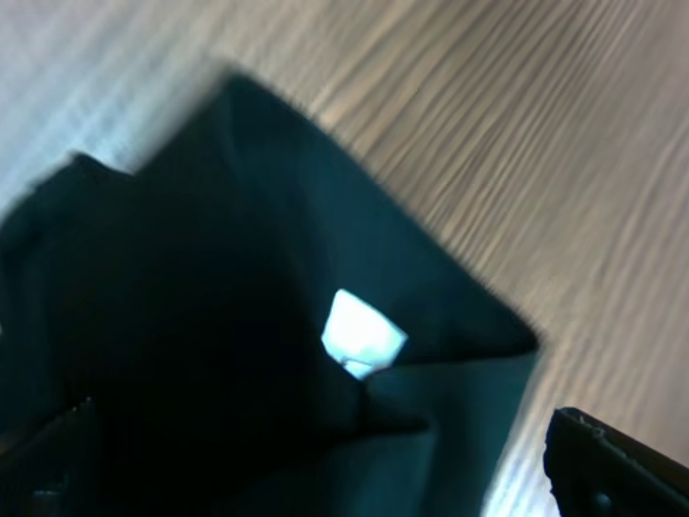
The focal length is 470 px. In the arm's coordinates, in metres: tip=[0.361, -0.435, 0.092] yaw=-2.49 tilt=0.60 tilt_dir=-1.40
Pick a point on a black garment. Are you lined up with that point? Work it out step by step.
Black garment: at (171, 267)
Spot straight below the gripper: (251, 359)
Gap right in the image ≈ -0.031 m
Gap up in the image ≈ 0.035 m
Image right, in the arm's axes = (cos(yaw), sin(yaw)) = (cos(-2.49), sin(-2.49)) = (-0.795, -0.606)
Image up, in the arm's axes = (-sin(yaw), cos(yaw)) = (0.606, -0.795)
Move = gap right × image right + gap up × image up = -0.031 × (-0.795, -0.606) + 0.035 × (0.606, -0.795) = (0.046, -0.009) m
Goal = tip + move = (0.361, -0.435) + (0.046, -0.009) = (0.407, -0.444) m
Distance to move = √(0.046² + (-0.009)²) = 0.047 m
Lined up (within 0.02 m)? 0.047 ≥ 0.02, so no
